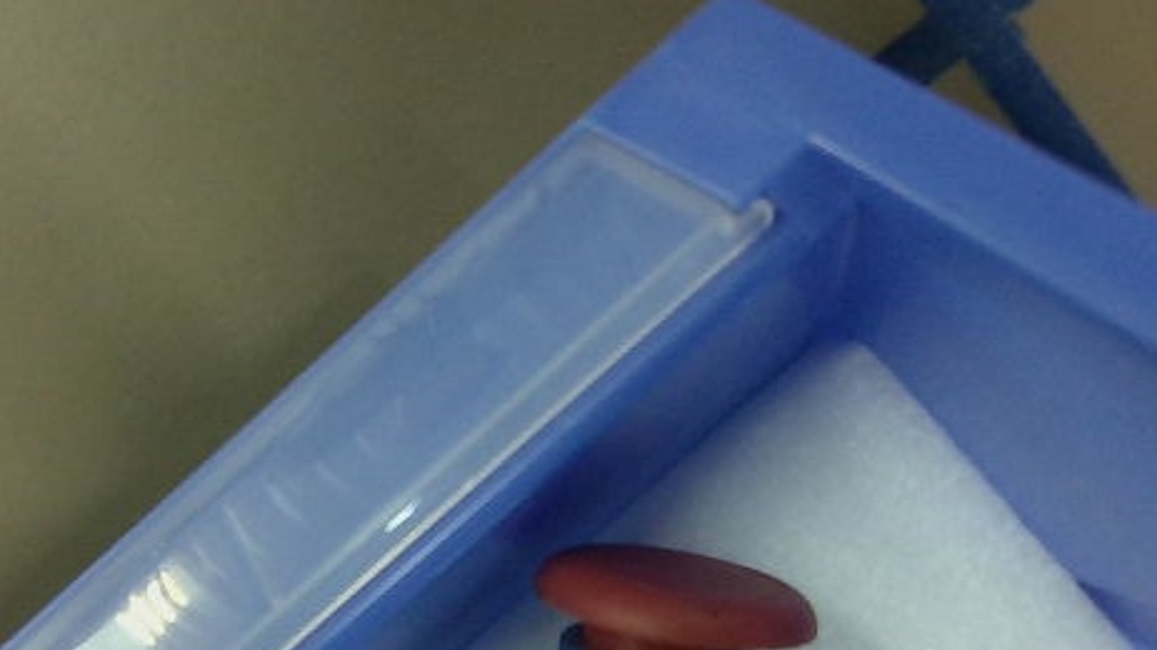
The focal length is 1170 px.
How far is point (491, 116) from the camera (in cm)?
20.8
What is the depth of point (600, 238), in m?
0.148
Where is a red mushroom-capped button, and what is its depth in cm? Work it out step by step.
Location: (673, 616)
Endpoints: (538, 586), (801, 644)
Size in pixels = √((801 − 538)² + (644 − 586)²) = 269 px
Actual size ≈ 3.6 cm
Distance from the camera = focal length × actual size ÷ size in pixels = 1170 × 3.6 ÷ 269 = 15.7 cm
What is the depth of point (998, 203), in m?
0.126
